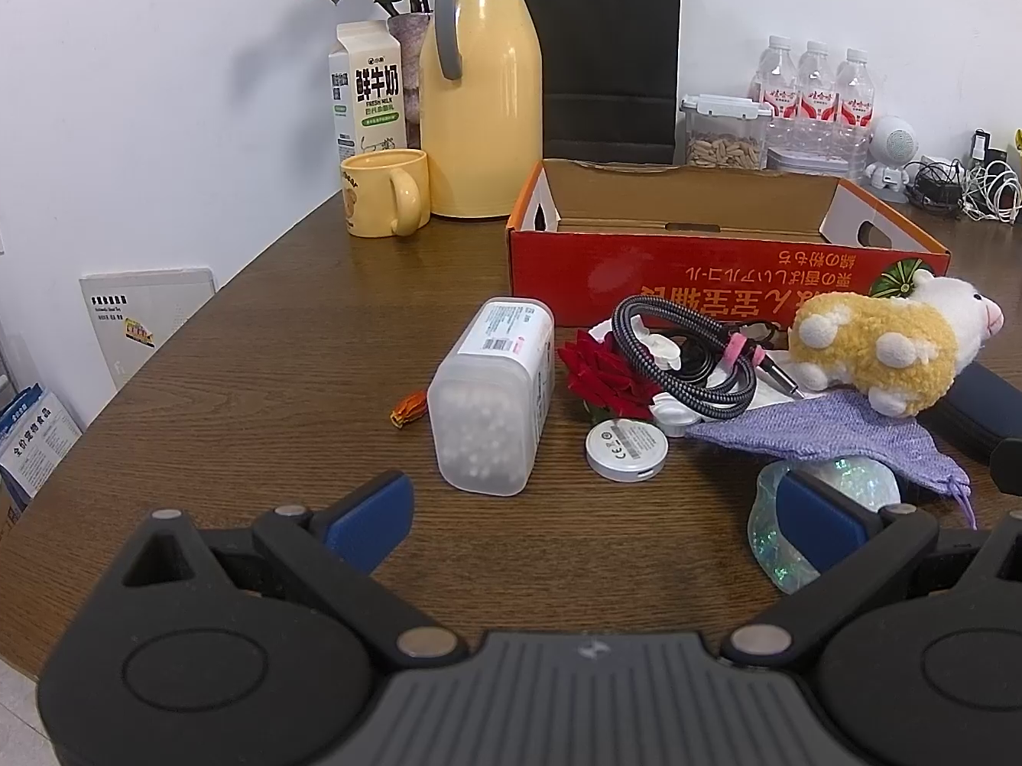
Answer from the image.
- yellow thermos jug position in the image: (x=482, y=85)
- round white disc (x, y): (x=627, y=449)
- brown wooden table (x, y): (x=295, y=360)
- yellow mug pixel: (x=387, y=192)
